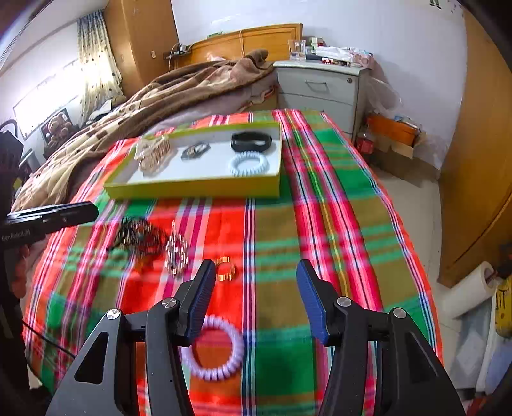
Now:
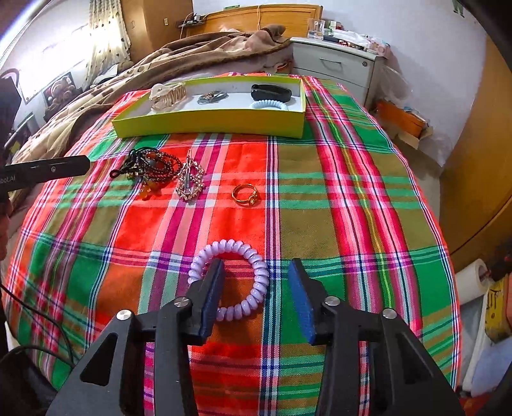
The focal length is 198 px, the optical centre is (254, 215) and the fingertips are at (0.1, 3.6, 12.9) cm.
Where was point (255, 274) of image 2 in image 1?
[232, 345]
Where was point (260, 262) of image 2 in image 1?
[236, 336]
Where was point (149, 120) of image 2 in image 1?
[136, 187]
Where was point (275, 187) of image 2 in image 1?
[251, 259]
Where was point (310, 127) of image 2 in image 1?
[288, 180]
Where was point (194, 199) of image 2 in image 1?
[181, 275]
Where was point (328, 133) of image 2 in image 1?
[307, 186]
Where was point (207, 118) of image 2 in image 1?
[188, 187]
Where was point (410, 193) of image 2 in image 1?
[392, 240]
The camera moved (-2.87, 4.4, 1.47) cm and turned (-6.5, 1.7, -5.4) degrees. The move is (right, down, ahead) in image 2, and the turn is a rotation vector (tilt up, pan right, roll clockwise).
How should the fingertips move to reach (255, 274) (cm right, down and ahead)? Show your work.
Same point in image 1: (232, 345)
Lens distortion: too large to triangulate
Depth by eye ~ 11.9 cm
Right of the camera ~ 0.1 cm
Down from the camera ~ 3.7 cm
From the fingertips = (right, down, depth) - fingertips = (0.1, 3.7, 11.9) - (0.1, 3.6, 12.9) = (0.0, 0.1, -1.0) cm
Between the fingers? yes
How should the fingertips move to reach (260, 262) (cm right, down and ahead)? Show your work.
Same point in image 1: (236, 336)
Lens distortion: too large to triangulate
Depth by eye ~ 12.2 cm
Right of the camera = (x - centre x) * depth / focal length = (260 - 254) * 12.2 / 198 = 0.4 cm
Down from the camera = (y - centre y) * depth / focal length = (262 - 215) * 12.2 / 198 = 2.9 cm
From the fingertips = (right, down, depth) - fingertips = (0.4, 2.9, 12.2) - (0.1, 3.6, 12.9) = (0.3, -0.7, -0.7) cm
Between the fingers? yes
